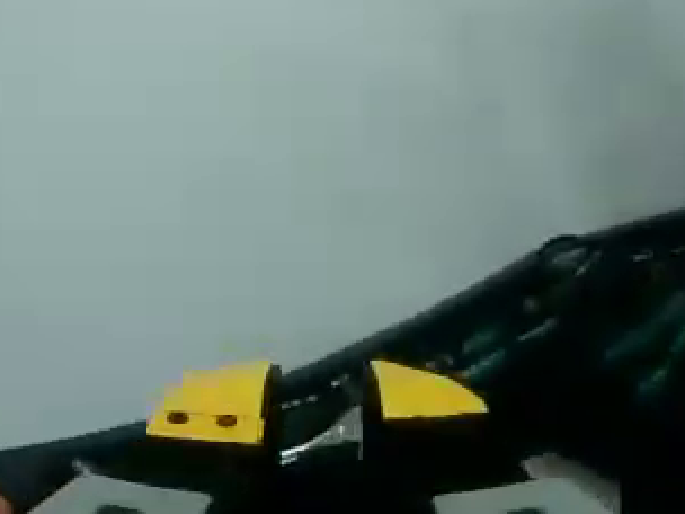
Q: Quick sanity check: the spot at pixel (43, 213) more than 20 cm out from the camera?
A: yes
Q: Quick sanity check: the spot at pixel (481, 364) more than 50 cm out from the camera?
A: no
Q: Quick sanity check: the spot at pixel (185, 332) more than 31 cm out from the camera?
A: yes
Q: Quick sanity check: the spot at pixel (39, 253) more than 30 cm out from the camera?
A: yes
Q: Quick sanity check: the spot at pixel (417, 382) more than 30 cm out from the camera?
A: no
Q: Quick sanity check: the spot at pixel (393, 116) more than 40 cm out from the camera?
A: yes
